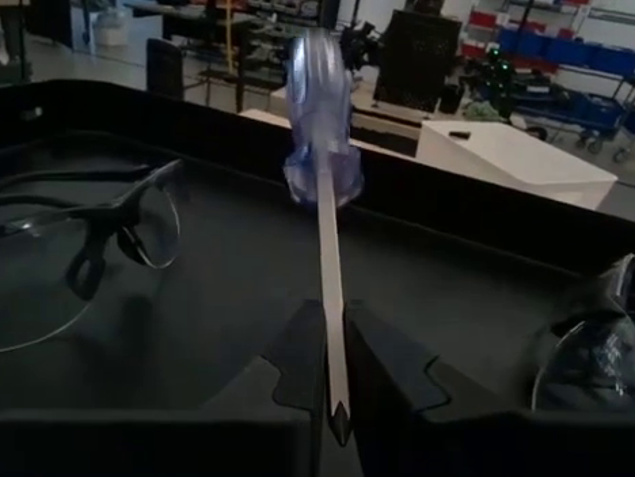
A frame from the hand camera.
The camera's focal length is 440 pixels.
Which would the camera see as farther away: the surface at column 147, row 245 or the surface at column 514, row 124? The surface at column 514, row 124.
From where the camera stands, is the surface at column 80, row 53 or the surface at column 3, row 385 closer? The surface at column 3, row 385.
Can you estimate how far the surface at column 80, row 53 is from the surface at column 3, row 385? Report lengths in cm. Roughly is fine. About 400 centimetres.
For the log: distance between the surface at column 377, row 354 and the surface at column 514, row 124? Report lengths in cm. Roughly is fine. About 227 centimetres.
